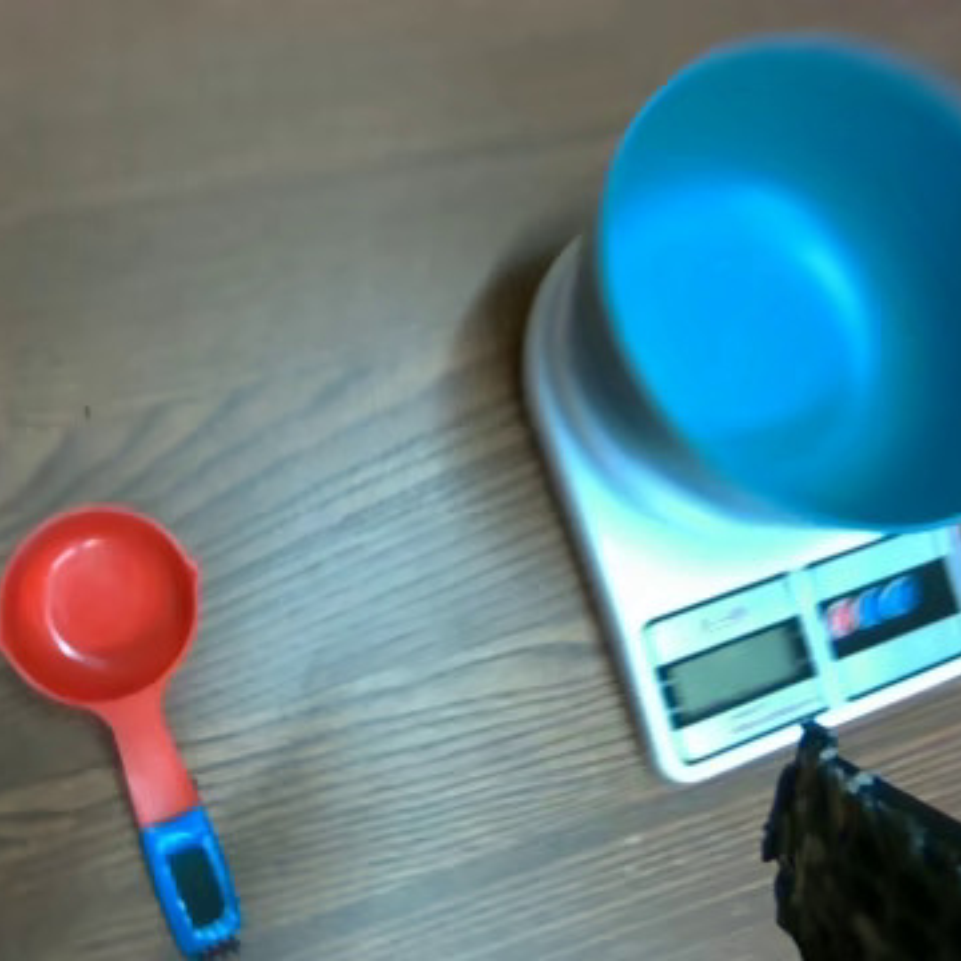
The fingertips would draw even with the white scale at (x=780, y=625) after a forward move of 7.9 inches.
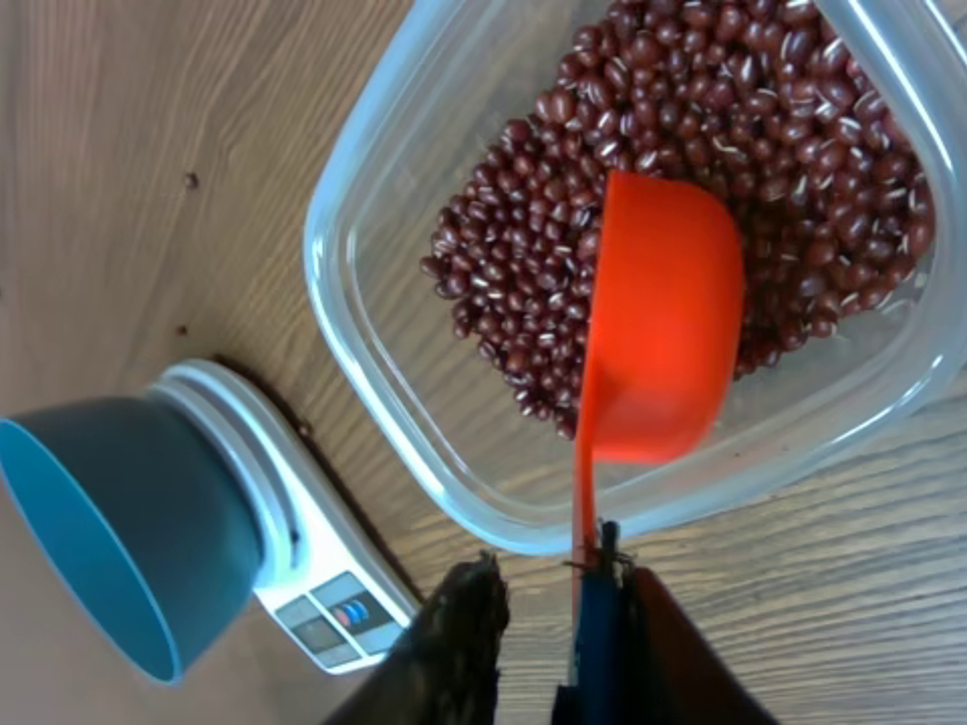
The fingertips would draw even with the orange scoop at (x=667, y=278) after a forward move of 1.8 inches.
